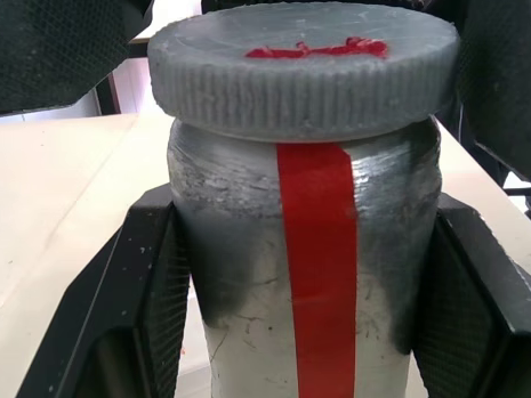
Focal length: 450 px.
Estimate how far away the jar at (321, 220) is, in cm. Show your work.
True span ~ 4.0 cm
Edge pixels: (179, 220), (433, 220)
Apparent span = 433 - 179 = 254 px
Distance from the camera = focal length * true span / apparent span = 450 * 4.0 / 254 = 7.1 cm
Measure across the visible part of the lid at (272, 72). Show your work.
True span ~ 4.3 cm
Edge pixels: (150, 72), (452, 72)
Apparent span = 452 - 150 = 302 px
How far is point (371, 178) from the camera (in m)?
0.062
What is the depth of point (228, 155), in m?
0.064
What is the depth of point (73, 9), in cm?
7.6
